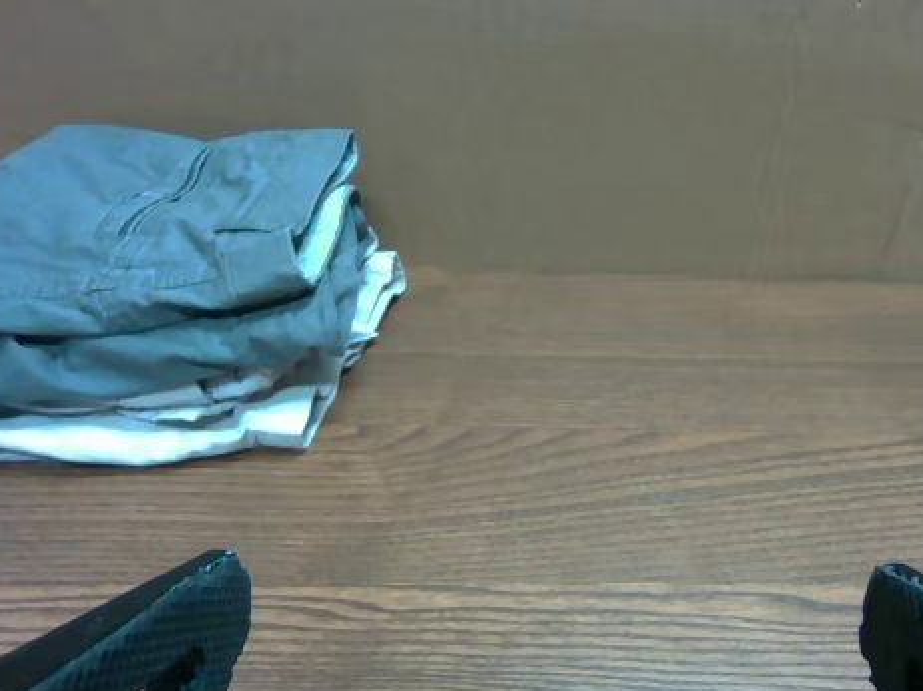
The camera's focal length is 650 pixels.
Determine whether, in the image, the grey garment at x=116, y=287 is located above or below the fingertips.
above
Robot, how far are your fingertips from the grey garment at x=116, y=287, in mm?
344mm
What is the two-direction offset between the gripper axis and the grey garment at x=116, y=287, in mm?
left by 233mm and down by 42mm
